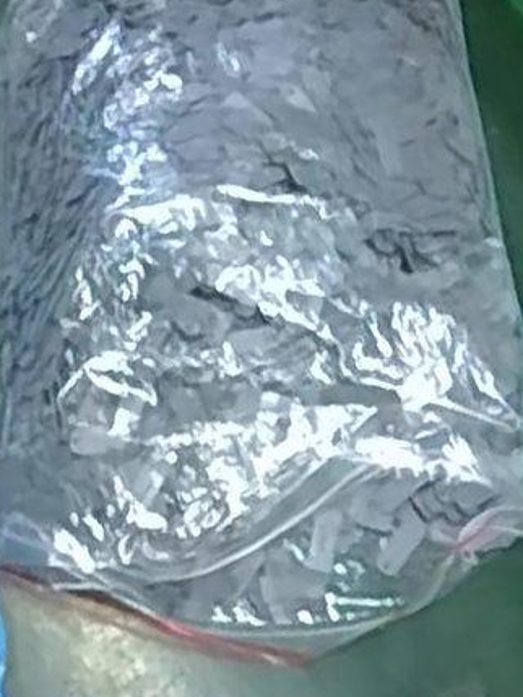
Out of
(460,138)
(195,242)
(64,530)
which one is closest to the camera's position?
(64,530)

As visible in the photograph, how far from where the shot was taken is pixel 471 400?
1.246ft

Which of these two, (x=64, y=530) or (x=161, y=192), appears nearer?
(x=64, y=530)

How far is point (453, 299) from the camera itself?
15.80 inches

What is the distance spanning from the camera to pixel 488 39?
47.2cm

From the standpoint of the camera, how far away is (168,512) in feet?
1.143

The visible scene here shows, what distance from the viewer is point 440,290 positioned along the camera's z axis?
0.401 metres

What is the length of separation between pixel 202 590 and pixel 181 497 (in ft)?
0.102

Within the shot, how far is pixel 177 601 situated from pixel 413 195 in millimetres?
160

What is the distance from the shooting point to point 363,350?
1.247ft

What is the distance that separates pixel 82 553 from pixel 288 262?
117mm

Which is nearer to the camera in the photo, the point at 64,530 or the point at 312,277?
the point at 64,530

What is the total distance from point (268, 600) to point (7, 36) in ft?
0.794

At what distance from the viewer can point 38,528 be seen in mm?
349

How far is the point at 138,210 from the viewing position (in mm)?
385

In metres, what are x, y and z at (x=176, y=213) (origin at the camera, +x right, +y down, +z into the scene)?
(-0.029, -0.046, 0.385)

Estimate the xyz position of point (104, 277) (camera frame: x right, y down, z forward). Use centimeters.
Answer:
(-5.2, -2.4, 37.5)

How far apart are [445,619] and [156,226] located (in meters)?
0.158

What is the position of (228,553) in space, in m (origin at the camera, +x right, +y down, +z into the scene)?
(-0.010, 0.063, 0.356)

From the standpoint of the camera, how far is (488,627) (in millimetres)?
366

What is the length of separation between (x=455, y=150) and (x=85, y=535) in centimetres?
19.7

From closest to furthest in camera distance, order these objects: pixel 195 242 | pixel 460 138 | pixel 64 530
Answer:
pixel 64 530, pixel 195 242, pixel 460 138

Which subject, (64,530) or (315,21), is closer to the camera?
(64,530)
